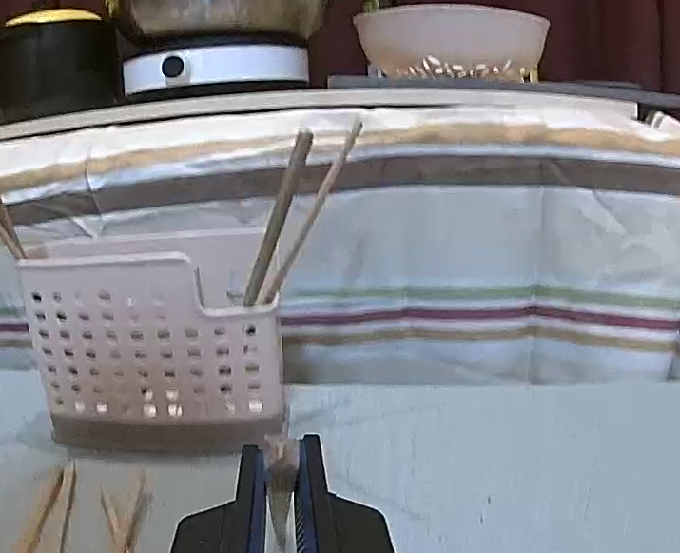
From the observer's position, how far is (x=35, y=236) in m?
0.572

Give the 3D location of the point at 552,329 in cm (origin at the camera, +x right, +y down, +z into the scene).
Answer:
(20.8, 4.9, 54.3)

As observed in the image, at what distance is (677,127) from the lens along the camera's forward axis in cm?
51.9

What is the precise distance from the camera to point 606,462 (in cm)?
35.5

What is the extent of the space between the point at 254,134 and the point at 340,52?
511mm

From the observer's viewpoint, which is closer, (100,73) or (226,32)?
(226,32)

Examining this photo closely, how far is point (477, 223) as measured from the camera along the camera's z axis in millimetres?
527

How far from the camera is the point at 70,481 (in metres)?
0.338

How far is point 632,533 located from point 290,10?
2.082 feet

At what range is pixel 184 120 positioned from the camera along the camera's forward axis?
1.974ft

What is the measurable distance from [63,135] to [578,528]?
633 mm

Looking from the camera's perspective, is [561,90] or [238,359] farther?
[561,90]

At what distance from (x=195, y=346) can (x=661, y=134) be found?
47.1 centimetres

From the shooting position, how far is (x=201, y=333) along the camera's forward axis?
366mm

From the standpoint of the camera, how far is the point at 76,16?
0.706m

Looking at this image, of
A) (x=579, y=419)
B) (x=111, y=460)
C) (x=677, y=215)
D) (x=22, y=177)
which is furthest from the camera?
(x=22, y=177)

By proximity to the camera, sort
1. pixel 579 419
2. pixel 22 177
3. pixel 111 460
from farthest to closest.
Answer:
pixel 22 177 → pixel 579 419 → pixel 111 460

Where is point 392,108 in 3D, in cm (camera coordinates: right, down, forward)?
(5.5, -16.8, 57.0)

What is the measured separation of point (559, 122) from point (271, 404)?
366 mm

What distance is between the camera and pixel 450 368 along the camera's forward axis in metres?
0.563

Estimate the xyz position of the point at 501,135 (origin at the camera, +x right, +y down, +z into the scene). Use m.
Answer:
(0.149, -0.129, 0.508)

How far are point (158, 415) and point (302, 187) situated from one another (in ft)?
0.821

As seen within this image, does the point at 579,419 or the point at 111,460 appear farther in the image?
the point at 579,419
